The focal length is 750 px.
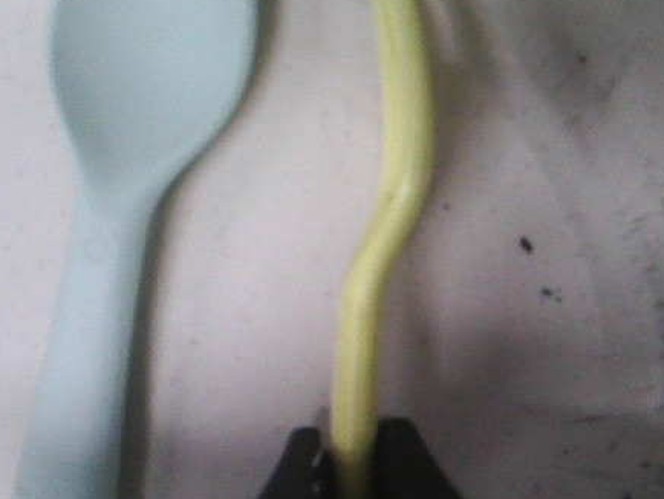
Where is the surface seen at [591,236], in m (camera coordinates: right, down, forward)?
(0.039, -0.002, 0.114)

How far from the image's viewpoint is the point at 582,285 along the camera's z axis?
115mm

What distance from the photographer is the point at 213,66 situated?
115mm

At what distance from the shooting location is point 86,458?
0.389 feet

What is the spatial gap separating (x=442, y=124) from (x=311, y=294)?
0.034 m

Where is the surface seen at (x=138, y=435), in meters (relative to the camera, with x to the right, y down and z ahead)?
(-0.032, 0.030, 0.124)

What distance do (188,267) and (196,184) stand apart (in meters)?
0.013

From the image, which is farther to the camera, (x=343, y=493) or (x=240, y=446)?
(x=240, y=446)

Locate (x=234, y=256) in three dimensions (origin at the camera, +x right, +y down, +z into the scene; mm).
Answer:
(-16, 1, 122)

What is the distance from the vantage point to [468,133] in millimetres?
117

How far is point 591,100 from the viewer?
113 mm

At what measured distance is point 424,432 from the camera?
11.9cm

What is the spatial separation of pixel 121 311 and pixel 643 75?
0.282 feet

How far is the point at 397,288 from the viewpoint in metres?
0.119

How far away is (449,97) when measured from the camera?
11.8cm

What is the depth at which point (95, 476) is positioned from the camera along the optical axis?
0.390ft

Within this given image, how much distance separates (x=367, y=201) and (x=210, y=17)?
0.118 feet

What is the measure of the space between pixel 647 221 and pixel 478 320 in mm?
29

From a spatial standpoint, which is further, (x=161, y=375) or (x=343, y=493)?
(x=161, y=375)
